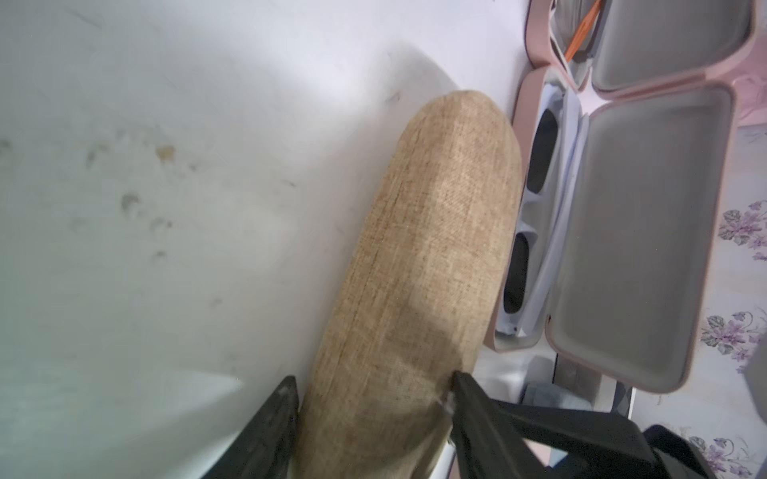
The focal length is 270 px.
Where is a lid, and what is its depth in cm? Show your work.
Position in the image: (627, 290)
Endpoints: (611, 375), (663, 92)
Span in pixels = sqrt((663 - 611)**2 + (375 - 92)**2) = 288 px
Physical span ~ 15.8 cm
Depth = focal length * physical span / span in pixels = 270 * 15.8 / 288 = 14.8 cm
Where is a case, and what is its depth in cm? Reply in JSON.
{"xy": [605, 280], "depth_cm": 16.8}
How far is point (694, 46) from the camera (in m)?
0.154
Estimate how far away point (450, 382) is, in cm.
9.3
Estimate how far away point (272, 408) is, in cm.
7.6
